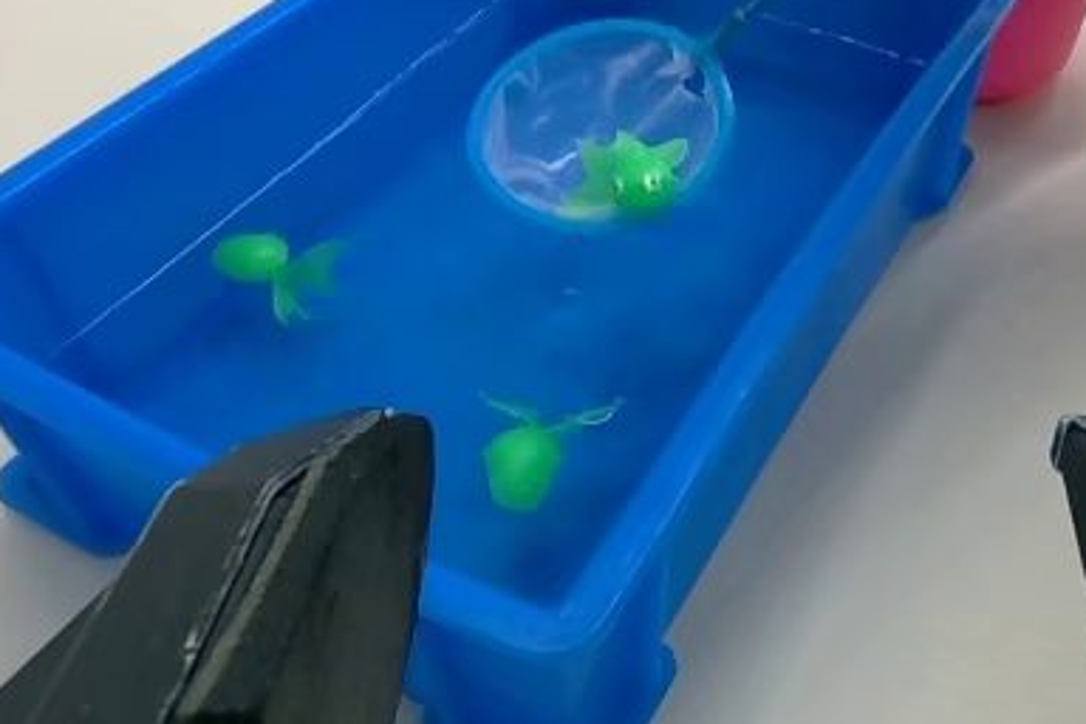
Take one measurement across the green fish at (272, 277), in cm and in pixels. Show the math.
Physical span ≈ 2.9 cm
Opposite edges: (219, 271), (331, 285)
Span in pixels = √((331 - 219)² + (285 - 271)²) = 113 px
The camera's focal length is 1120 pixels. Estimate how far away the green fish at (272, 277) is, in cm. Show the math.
Depth = focal length · physical span / span in pixels = 1120 · 2.9 / 113 = 28.7 cm
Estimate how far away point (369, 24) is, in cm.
31.6
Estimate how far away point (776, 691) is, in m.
0.24
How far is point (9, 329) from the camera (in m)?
0.24
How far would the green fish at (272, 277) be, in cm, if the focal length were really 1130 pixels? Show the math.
Depth = focal length · physical span / span in pixels = 1130 · 2.9 / 113 = 29.0 cm
